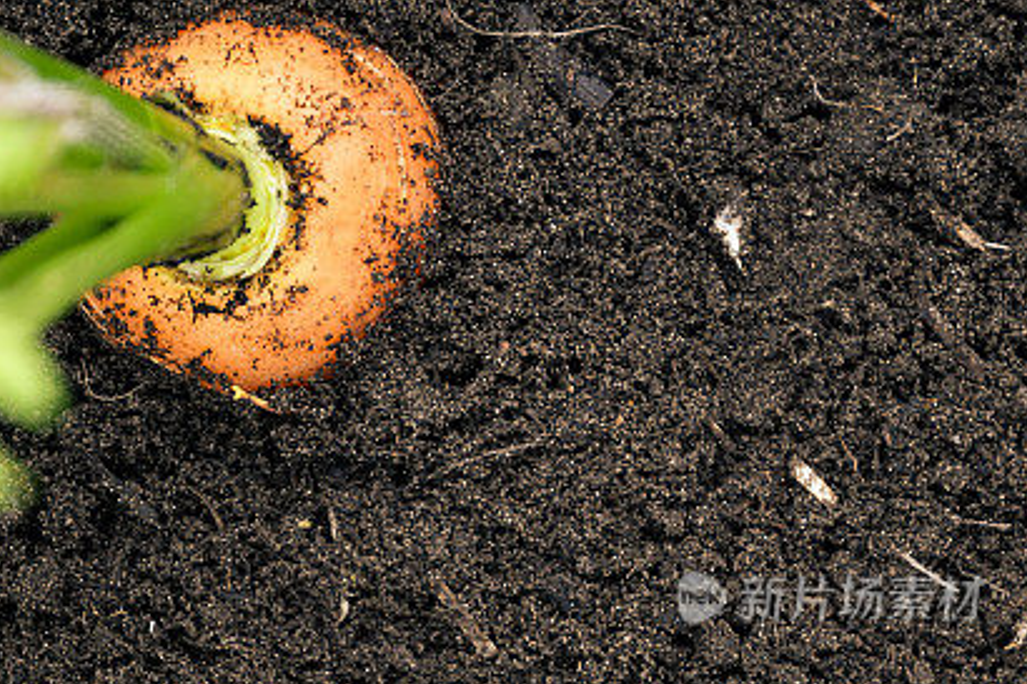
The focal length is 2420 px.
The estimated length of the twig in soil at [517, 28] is 0.7 inches.
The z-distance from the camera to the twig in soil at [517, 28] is 9.5 inches.
